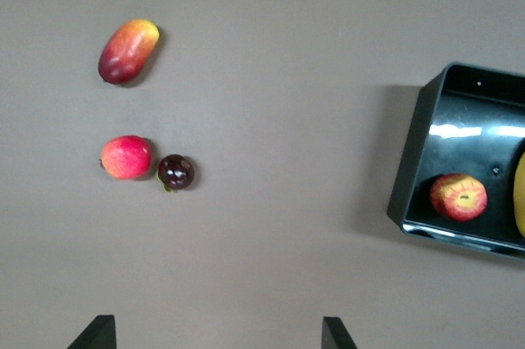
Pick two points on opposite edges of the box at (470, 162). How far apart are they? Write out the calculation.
Physical span ≈ 27.7 cm
Edges: (454, 244), (489, 69)
Span in pixels = √((489 − 454)² + (244 − 69)²) = 178 px
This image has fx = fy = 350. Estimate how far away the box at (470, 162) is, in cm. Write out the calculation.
Depth = focal length × physical span ÷ span in pixels = 350 × 27.7 ÷ 178 = 54.5 cm
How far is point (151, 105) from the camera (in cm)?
61.4
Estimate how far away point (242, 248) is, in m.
0.627
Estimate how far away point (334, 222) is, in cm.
60.5
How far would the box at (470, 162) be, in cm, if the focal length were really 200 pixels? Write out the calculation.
Depth = focal length × physical span ÷ span in pixels = 200 × 27.7 ÷ 178 = 31.1 cm
